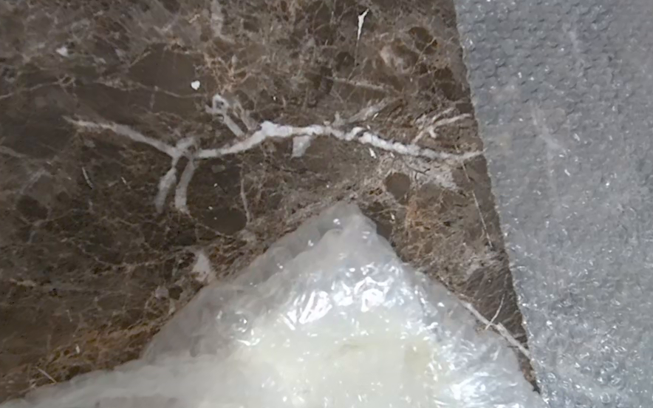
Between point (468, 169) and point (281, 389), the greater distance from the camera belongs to point (468, 169).
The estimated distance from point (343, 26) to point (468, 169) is 10.3 centimetres.
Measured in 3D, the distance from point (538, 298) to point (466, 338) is 15.0 centimetres.
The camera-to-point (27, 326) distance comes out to 17.0 centimetres.
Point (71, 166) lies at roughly 18.9 centimetres from the camera.
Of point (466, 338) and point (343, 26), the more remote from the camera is point (343, 26).
